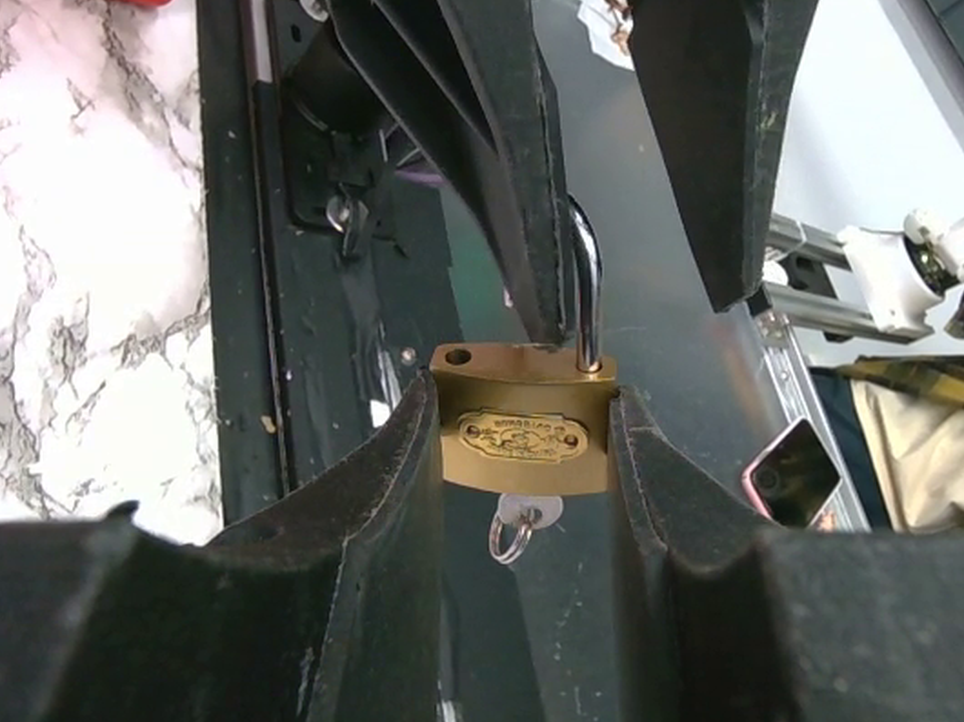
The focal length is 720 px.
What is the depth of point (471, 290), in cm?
50.1
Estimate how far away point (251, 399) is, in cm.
36.5
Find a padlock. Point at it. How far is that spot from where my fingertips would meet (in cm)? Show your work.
Where the fingertips would meet: at (534, 402), depth ≈ 14.9 cm
Padlock: at (521, 408), depth ≈ 14.1 cm
Ahead = object depth - fingertip depth = 14.1 - 14.9 = -0.8 cm
Right of the fingertips ≈ -0.2 cm
Down from the fingertips ≈ 0.0 cm
Total distance = √(ahead² + right² + down²) = √((-0.8)² + (-0.2)² + 0.0²) = 0.8 cm
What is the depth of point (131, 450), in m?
0.316
